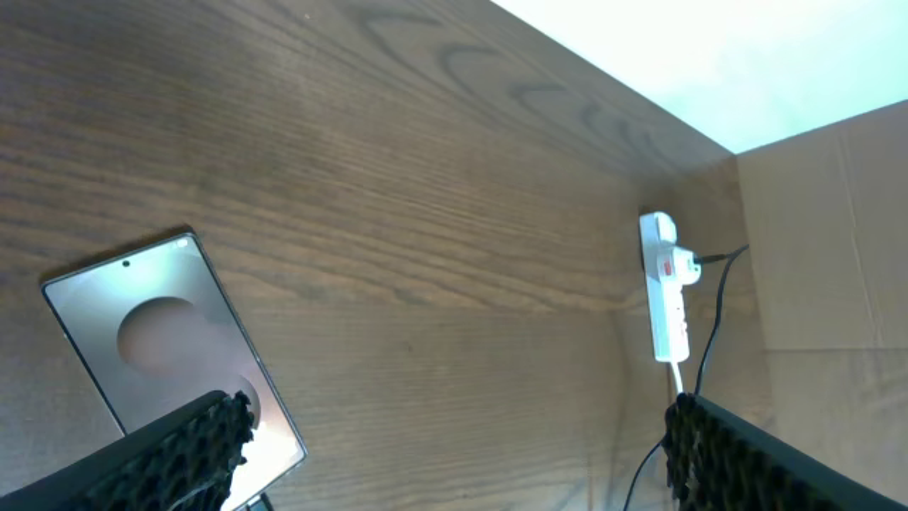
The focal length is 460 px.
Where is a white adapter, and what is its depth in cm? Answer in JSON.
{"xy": [670, 267], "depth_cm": 60.9}
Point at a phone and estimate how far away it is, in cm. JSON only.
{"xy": [144, 310], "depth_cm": 25.7}
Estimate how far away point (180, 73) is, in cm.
29.9
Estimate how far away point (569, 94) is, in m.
0.60
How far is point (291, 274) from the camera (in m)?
0.32
